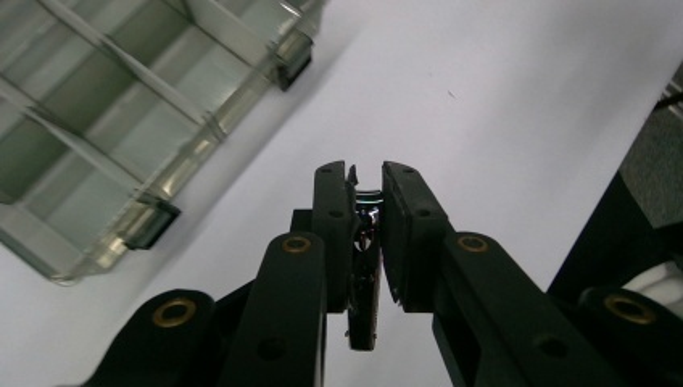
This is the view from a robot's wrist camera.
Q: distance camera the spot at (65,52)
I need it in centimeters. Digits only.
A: 20.4
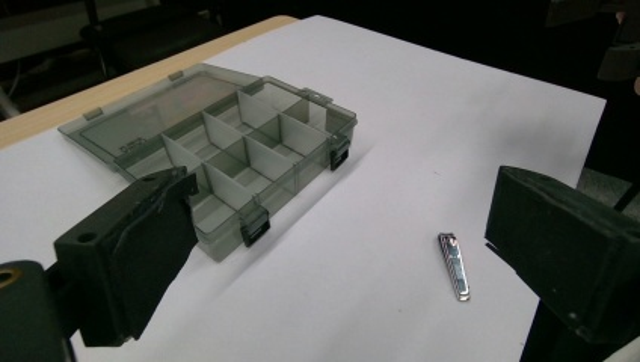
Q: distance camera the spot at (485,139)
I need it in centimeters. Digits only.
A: 38.5
